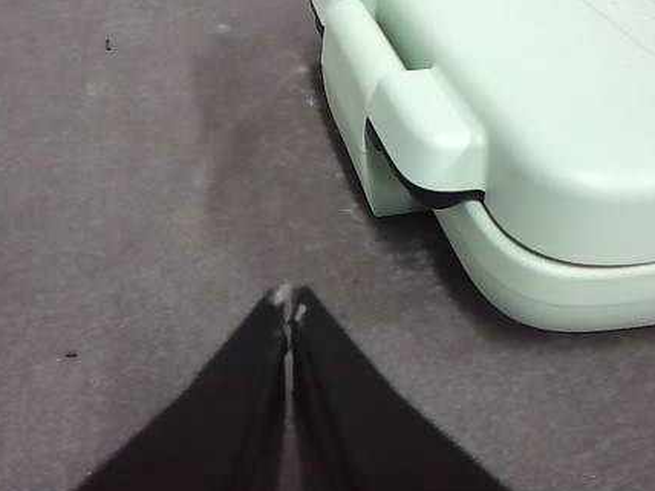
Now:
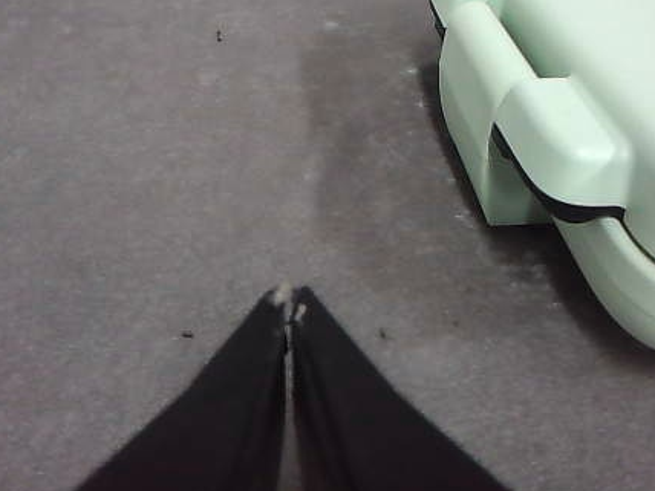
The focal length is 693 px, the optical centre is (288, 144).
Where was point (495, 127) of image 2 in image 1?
[368, 121]
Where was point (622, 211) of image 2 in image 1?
[482, 194]
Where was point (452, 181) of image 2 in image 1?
[341, 176]
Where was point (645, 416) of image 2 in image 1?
[520, 389]
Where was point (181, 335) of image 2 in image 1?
[64, 356]
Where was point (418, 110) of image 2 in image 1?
[308, 108]
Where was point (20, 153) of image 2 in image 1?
out of view
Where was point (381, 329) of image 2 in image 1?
hidden
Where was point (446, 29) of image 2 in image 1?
[324, 28]
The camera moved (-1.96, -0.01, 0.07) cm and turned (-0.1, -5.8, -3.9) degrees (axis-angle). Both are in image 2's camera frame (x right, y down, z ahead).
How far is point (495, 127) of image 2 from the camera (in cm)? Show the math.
Match in image 1: (368, 121)
Lens distortion: small
Without the rotation = (368, 121) rotated by (0.1, 5.8, 3.9) degrees = (442, 127)
Parallax in x = 442 - 495 = -53 px
Pixels from centre = 442 - 288 = 154 px
Depth = (focal length × move right - pixels from centre × move ahead) / parallax = (693 × (-1.96) - 154 × 0.07) / (-53) = (-1358.28 - 10.78) / (-53) = -1369.06 / (-53) = 25.8 cm
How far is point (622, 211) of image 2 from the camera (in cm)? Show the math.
Match in image 1: (482, 194)
Lens distortion: small
Without the rotation = (482, 194) rotated by (0.1, 5.8, 3.9) degrees = (556, 210)
Parallax in x = 556 - 622 = -66 px
Pixels from centre = 556 - 288 = 268 px
Depth = (focal length × move right - pixels from centre × move ahead) / parallax = (693 × (-1.96) - 268 × 0.07) / (-66) = (-1358.28 - 18.76) / (-66) = -1377.04 / (-66) = 20.9 cm
